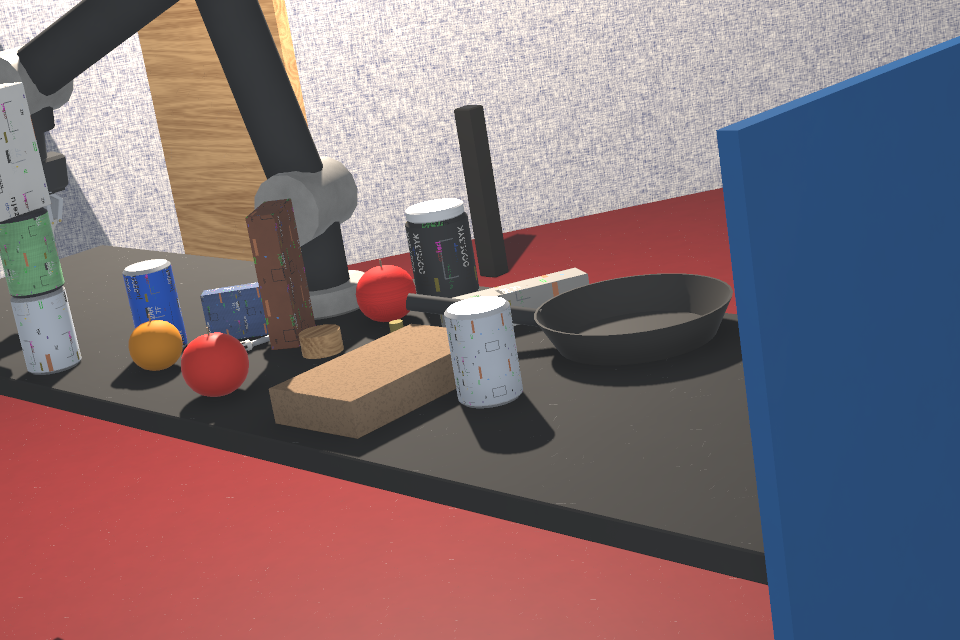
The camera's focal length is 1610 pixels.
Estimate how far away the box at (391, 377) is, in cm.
184.4
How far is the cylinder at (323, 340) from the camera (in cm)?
208.1
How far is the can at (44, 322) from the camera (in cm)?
220.9
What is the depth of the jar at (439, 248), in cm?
220.7
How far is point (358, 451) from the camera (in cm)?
171.6
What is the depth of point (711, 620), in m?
2.602
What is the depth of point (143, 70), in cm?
499.8
